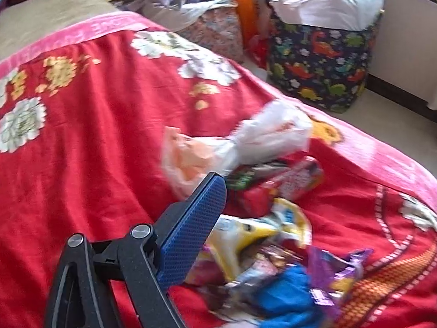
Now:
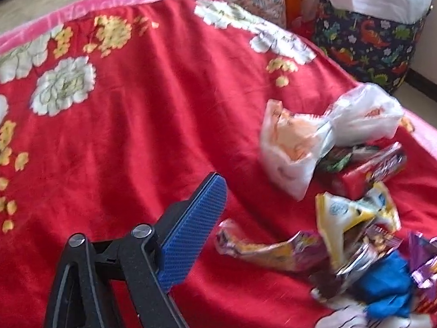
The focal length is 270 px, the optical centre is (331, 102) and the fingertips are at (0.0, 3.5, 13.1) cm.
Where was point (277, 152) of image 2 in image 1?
[176, 174]
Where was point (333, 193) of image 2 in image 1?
[231, 211]
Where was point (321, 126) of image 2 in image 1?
[220, 147]
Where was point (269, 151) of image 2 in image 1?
[171, 174]
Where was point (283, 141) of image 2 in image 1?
[187, 163]
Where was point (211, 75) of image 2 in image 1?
[138, 105]
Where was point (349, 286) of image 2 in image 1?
[240, 300]
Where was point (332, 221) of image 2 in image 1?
[219, 238]
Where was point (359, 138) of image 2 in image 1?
[268, 154]
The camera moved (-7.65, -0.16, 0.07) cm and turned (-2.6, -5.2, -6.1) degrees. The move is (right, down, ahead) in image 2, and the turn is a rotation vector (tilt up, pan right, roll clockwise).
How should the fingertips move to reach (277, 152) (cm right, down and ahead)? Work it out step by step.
In image 1: (176, 174)
Lens distortion: too large to triangulate
Depth ≈ 20.8 cm
Right of the camera = (x - centre x) * depth / focal length = (277 - 331) * 20.8 / 270 = -4.2 cm
Down from the camera = (y - centre y) * depth / focal length = (152 - 102) * 20.8 / 270 = 3.9 cm
From the fingertips = (right, down, depth) - fingertips = (-4.2, 3.9, 20.8) - (0.0, 3.5, 13.1) = (-4.2, 0.4, 7.7) cm
Would the fingertips close on that exact spot? no
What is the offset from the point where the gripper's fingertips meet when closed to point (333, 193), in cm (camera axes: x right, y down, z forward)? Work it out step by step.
In image 1: (231, 211)
Lens distortion: too large to triangulate
Depth ≈ 23.9 cm
Right of the camera ≈ 0.2 cm
Down from the camera ≈ 8.4 cm
From the fingertips = (right, down, depth) - fingertips = (0.2, 8.4, 23.9) - (0.0, 3.5, 13.1) = (0.2, 4.9, 10.8) cm
Would the fingertips close on that exact spot? no
